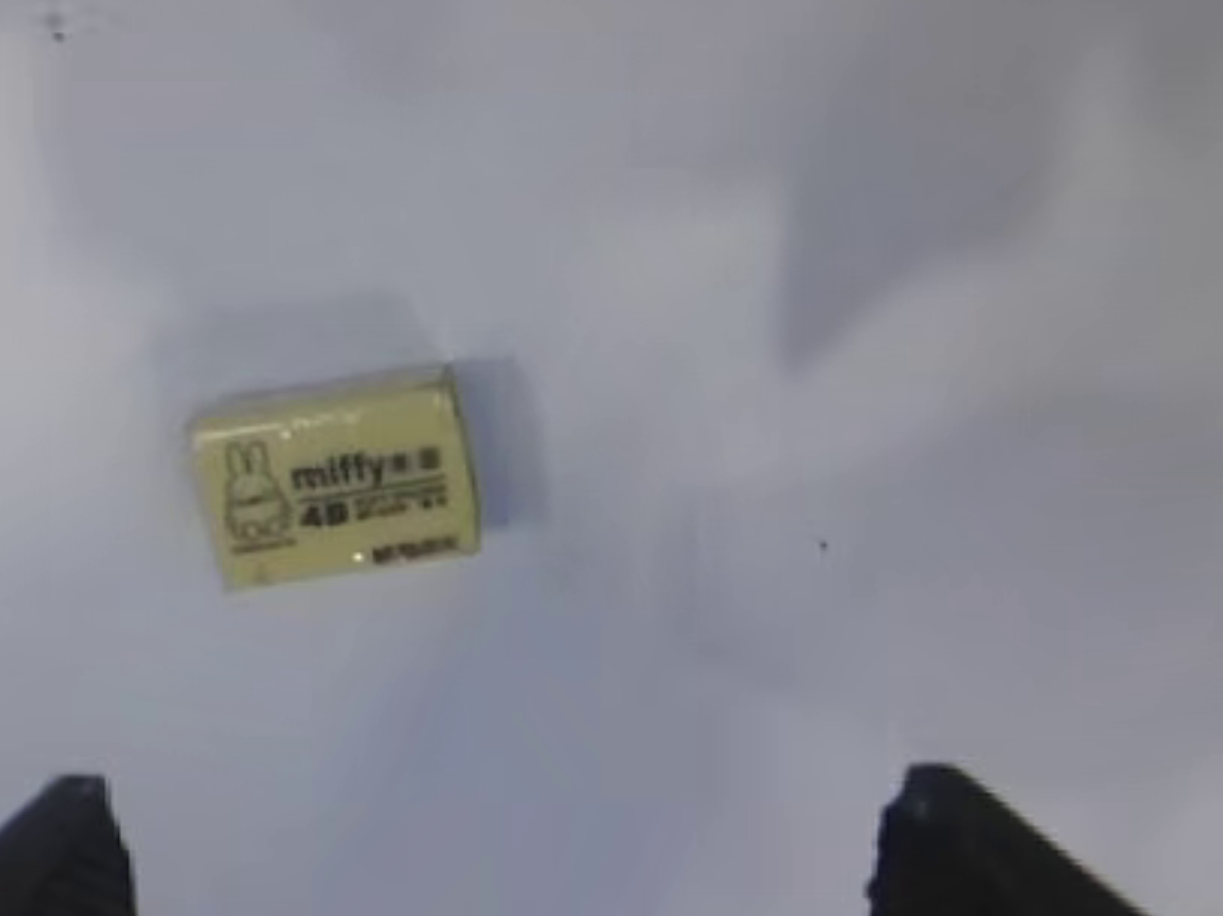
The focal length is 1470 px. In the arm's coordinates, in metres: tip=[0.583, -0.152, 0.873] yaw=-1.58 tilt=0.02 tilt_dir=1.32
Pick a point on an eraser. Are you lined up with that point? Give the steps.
Eraser: pixel (338, 479)
Going straight down, the gripper lands at: (498, 468)
Offset right in the image ≈ -0.019 m
Offset up in the image ≈ 0.004 m
Image right, in the arm's axes = (cos(yaw), sin(yaw)) = (cos(-1.58), sin(-1.58)) = (-0.009, -1.000)
Image up, in the arm's axes = (-sin(yaw), cos(yaw)) = (1.000, -0.009)
Move = offset right × image right + offset up × image up = -0.019 × (-0.009, -1.000) + 0.004 × (1.000, -0.009) = (0.004, 0.019) m
New position = tip + move = (0.583, -0.152) + (0.004, 0.019) = (0.587, -0.133) m
Length of the move = √(0.004² + 0.019²) = 0.019 m
Lined up (within 0.02 m)? 0.019 < 0.02, so yes
